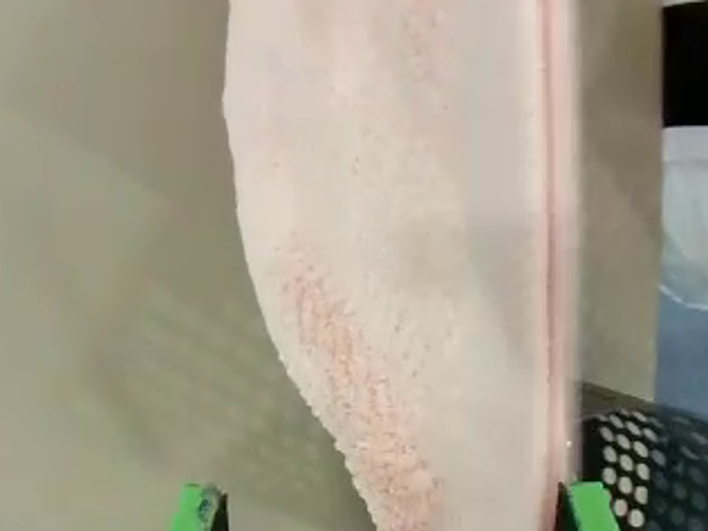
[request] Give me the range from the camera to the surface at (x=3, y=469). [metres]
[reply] 0.546 metres
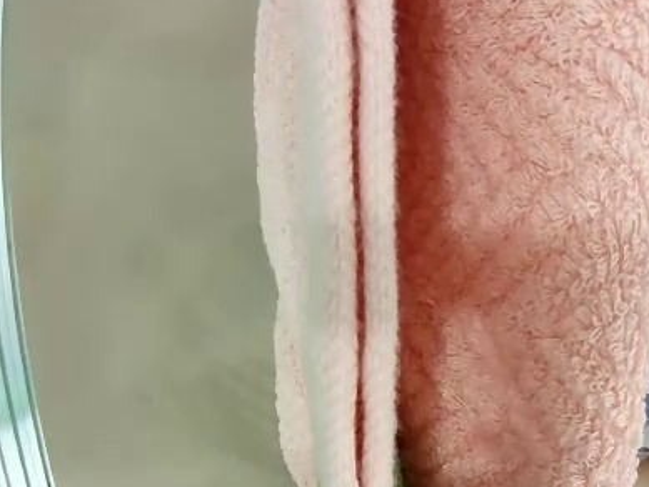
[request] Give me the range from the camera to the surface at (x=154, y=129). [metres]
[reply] 0.515 metres
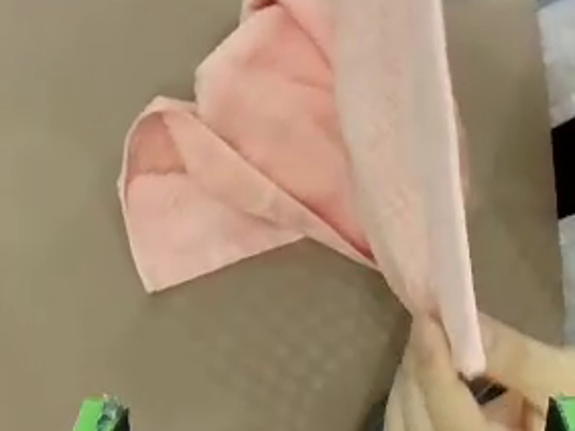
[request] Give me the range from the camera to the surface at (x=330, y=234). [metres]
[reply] 0.654 metres
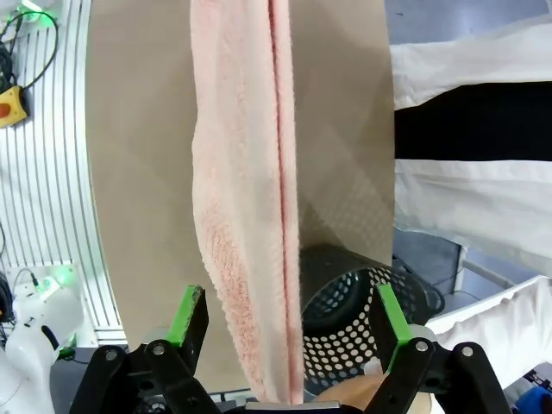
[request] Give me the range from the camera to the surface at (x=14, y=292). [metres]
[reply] 0.594 metres
